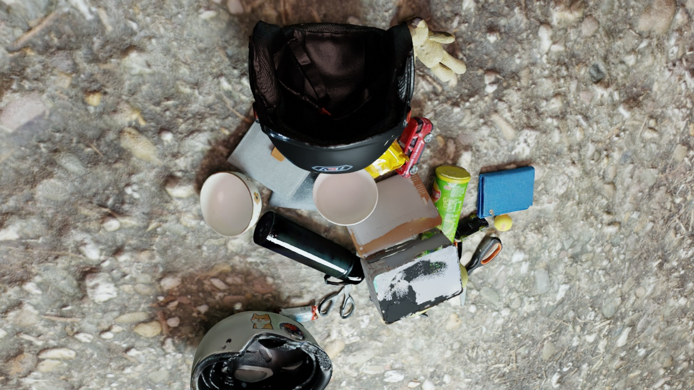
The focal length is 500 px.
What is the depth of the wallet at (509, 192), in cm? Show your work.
Edges: (478, 192), (533, 192)
Real span across the view ≈ 12.2 cm
Span in pixels = 533 − 478 = 55 px
Depth = focal length × real span / span in pixels = 500 × 12.2 / 55 = 110.9 cm
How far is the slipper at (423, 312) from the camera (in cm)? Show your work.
Edges: (412, 316), (464, 265)
Real span across the view ≈ 16.3 cm
Span in pixels = √((464 − 412)² + (316 − 265)²) = 73 px
Depth = focal length × real span / span in pixels = 500 × 16.3 / 73 = 111.6 cm
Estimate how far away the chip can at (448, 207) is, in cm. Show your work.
Edges: (461, 167), (443, 234)
Real span across the view ≈ 14.6 cm
Span in pixels = √((461 − 443)² + (234 − 167)²) = 69 px
Depth = focal length × real span / span in pixels = 500 × 14.6 / 69 = 105.8 cm
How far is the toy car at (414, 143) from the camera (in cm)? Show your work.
Edges: (425, 117), (399, 174)
Real span across the view ≈ 12.0 cm
Span in pixels = √((425 − 399)² + (174 − 117)²) = 63 px
Depth = focal length × real span / span in pixels = 500 × 12.0 / 63 = 95.2 cm
